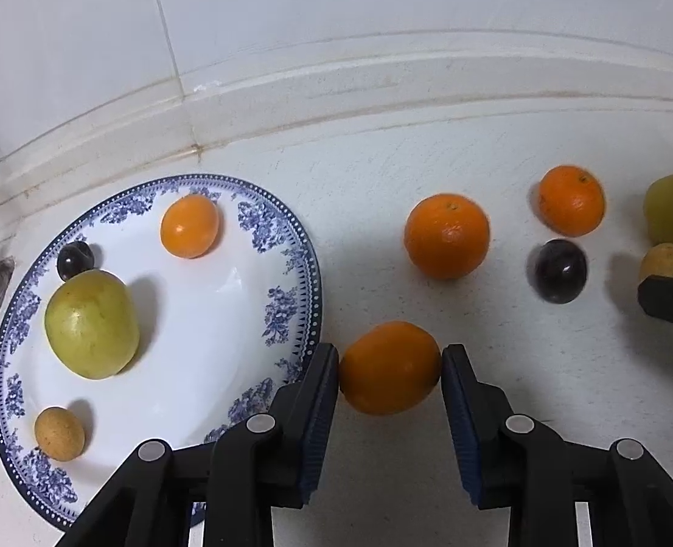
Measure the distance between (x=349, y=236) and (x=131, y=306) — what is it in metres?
0.12

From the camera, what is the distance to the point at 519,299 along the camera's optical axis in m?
0.16

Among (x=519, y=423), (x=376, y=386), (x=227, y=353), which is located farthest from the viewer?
(x=227, y=353)

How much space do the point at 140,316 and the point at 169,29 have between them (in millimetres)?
202

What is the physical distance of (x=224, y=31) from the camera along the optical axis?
22.5 cm

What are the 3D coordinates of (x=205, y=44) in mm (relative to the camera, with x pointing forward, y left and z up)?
(230, 104, 168)

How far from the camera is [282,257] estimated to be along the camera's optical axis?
0.594 ft

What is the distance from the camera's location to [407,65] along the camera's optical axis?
25.9cm

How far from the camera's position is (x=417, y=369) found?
10.8 centimetres

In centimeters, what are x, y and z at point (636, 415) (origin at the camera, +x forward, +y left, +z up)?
(11.5, -12.7, -6.5)

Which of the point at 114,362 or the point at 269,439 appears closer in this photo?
the point at 269,439

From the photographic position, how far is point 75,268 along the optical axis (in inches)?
7.49

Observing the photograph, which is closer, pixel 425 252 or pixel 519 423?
pixel 519 423

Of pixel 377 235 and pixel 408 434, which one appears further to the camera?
pixel 377 235

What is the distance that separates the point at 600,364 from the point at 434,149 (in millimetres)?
178

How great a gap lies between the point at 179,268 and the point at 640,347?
0.798ft

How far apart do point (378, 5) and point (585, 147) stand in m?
0.20

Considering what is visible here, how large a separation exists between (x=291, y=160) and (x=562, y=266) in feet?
0.61

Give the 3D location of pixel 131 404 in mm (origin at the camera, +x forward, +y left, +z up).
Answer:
(147, 97, -61)

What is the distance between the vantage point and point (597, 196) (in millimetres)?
161

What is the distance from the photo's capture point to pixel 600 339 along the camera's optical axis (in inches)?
5.56

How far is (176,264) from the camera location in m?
0.20

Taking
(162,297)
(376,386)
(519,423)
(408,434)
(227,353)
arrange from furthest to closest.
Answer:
(162,297) > (227,353) > (408,434) > (376,386) > (519,423)
